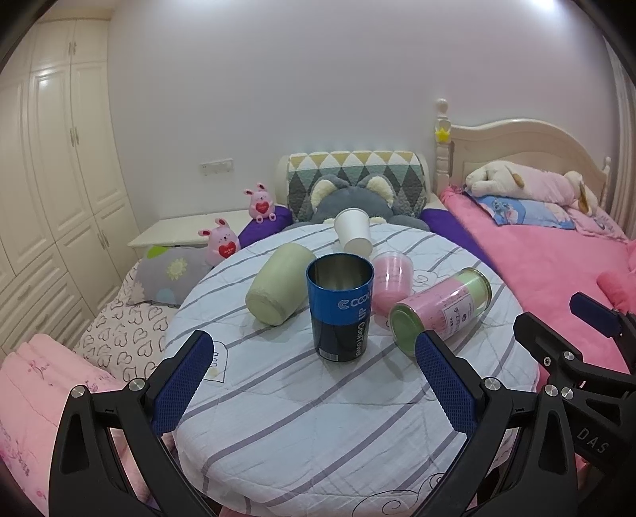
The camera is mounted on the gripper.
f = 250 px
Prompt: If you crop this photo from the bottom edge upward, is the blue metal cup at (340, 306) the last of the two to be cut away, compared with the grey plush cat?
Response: no

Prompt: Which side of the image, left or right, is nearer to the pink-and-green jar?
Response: right

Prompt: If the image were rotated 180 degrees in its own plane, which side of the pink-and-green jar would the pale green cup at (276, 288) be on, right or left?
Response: right

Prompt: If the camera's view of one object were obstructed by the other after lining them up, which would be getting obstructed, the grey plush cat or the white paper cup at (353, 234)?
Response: the grey plush cat

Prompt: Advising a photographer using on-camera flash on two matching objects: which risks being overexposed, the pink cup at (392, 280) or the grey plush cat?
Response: the pink cup

